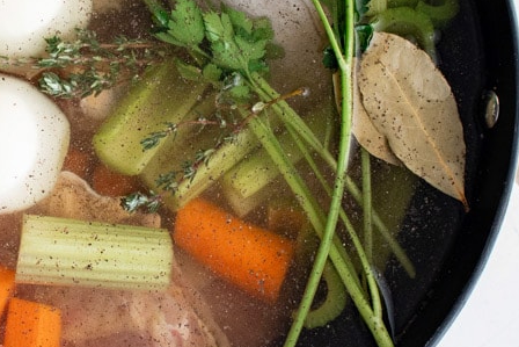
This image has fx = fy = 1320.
- Looking at this picture, how long is the chopped celery at pixel <93, 254>?
- 2.2 inches
- For a two-finger grasp, how wide is the chopped celery at pixel <93, 254>?
- 0.9 inches
- What's the camera depth reading for the chopped celery at pixel <93, 254>?
- 19.1 inches
